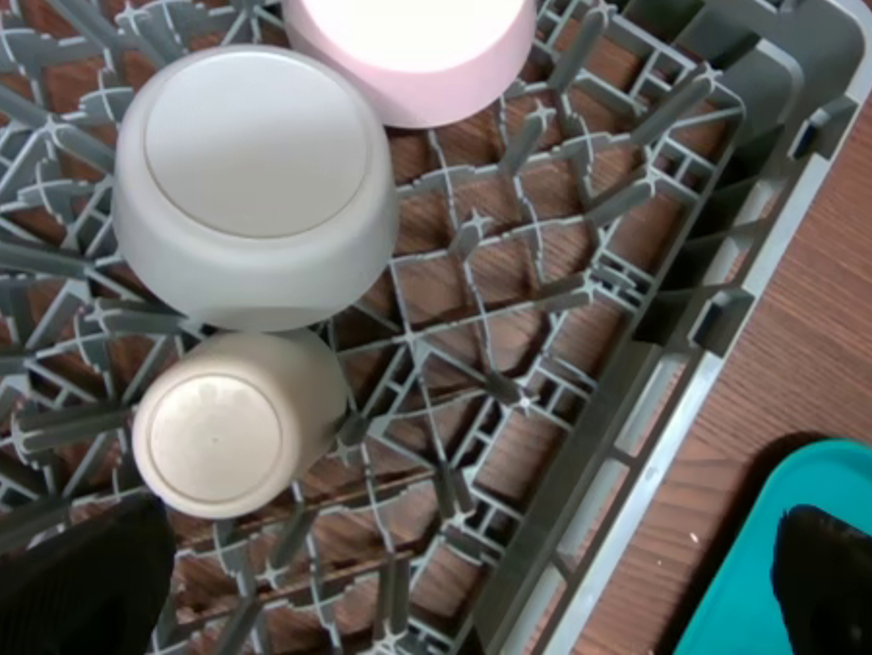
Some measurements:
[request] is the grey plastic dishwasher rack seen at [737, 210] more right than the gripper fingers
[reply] Yep.
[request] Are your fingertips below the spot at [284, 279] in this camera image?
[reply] Yep.
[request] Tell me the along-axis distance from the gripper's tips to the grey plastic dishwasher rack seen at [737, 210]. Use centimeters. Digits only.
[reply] 23
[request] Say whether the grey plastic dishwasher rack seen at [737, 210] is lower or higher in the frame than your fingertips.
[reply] Higher.
